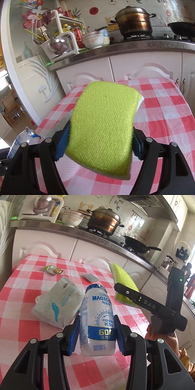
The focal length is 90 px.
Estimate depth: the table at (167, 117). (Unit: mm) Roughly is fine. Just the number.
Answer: 207
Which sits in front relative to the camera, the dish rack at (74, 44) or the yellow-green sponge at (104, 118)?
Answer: yellow-green sponge
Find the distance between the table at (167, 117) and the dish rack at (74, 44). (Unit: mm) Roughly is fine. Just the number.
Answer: 555
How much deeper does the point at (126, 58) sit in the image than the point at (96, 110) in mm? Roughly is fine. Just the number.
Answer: 315
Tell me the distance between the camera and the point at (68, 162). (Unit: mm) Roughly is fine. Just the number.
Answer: 185
